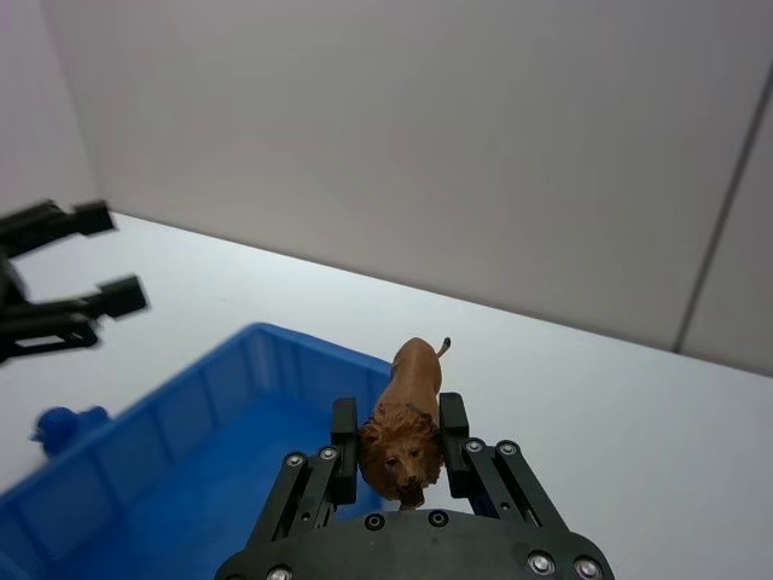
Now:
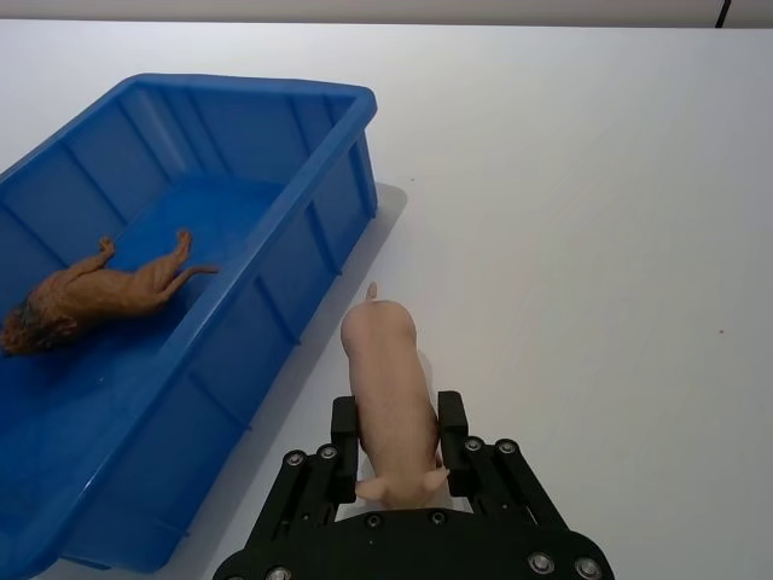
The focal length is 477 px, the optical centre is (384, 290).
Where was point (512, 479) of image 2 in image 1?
on the gripper
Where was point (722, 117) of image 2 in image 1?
[676, 431]
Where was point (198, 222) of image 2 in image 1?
[275, 439]
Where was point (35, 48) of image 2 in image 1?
[158, 252]
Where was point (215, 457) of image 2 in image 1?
out of view
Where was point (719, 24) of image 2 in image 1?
[676, 349]
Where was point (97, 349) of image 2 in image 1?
[185, 539]
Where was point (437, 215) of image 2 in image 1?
hidden
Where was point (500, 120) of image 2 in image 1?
[513, 398]
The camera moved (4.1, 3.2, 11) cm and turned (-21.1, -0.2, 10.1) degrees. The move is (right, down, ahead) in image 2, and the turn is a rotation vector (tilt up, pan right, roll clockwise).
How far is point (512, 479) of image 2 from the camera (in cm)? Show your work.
In image 1: it moves with the camera, so can't triangulate
Estimated depth ~ 13.6 cm
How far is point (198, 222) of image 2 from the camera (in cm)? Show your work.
In image 1: (275, 439)
Lens distortion: small
With the camera's turn undone = (275, 439) rotated by (21.1, 0.2, -10.1) degrees = (293, 275)
Parallax in x = 293 - 198 = 95 px
Pixels from centre = 293 - 384 = -91 px
Depth = (focal length * move right - pixels from centre * move ahead) / parallax = (477 * 4.1 - (-91) * 11) / 95 = (1955.7 - (-1001)) / 95 = 2956.7 / 95 = 31.1 cm
